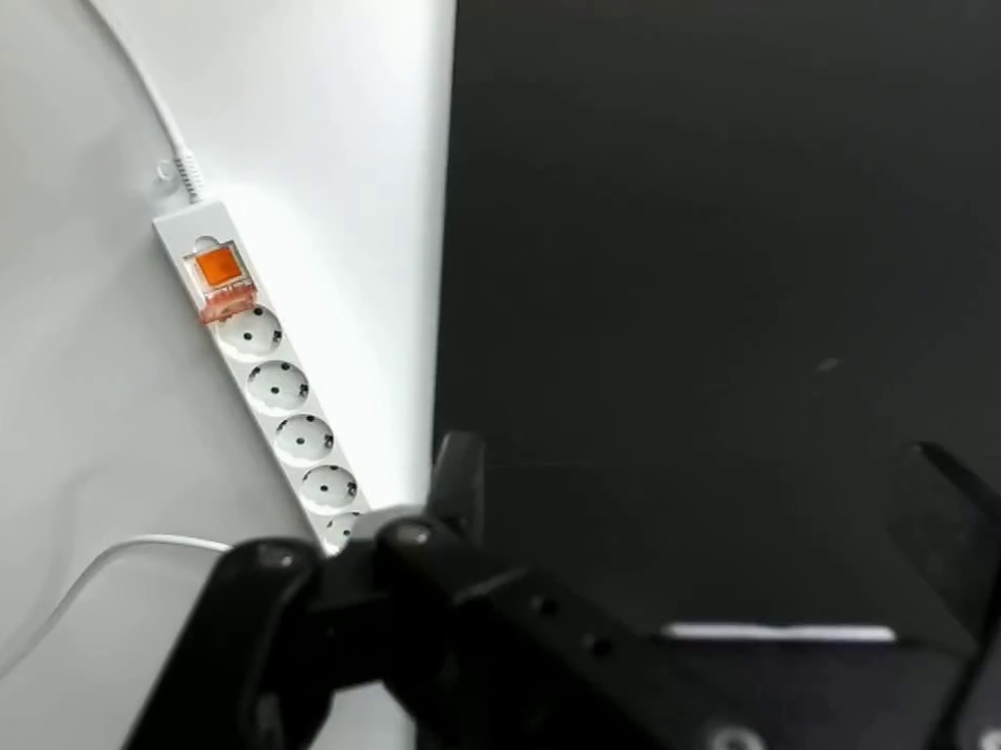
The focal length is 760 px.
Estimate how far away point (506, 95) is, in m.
0.510
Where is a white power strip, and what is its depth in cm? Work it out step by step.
Location: (198, 232)
Opposite edges: (239, 389), (297, 359)
Size in the image = √((297 - 239)² + (389 - 359)²) = 65 px
Real size ≈ 4.2 cm
Distance = focal length · real size / size in the image = 760 · 4.2 / 65 = 49.1 cm
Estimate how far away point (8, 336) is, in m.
0.496
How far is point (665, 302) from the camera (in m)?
0.588
